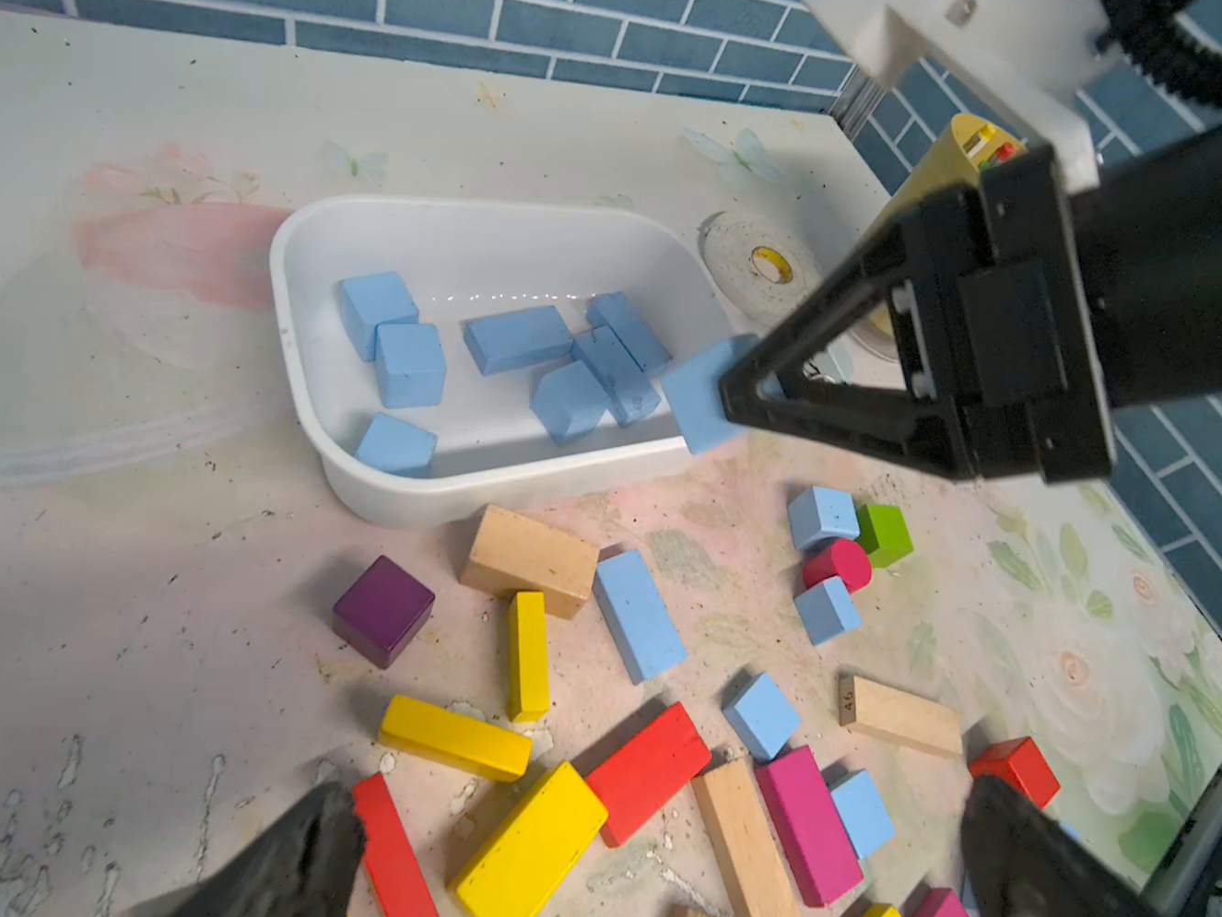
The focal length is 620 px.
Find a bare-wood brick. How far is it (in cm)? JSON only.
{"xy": [531, 558], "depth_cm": 29.5}
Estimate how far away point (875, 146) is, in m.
0.78
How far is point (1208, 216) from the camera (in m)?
0.12
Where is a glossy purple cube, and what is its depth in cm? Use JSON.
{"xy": [383, 609], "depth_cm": 25.8}
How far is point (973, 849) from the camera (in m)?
0.09
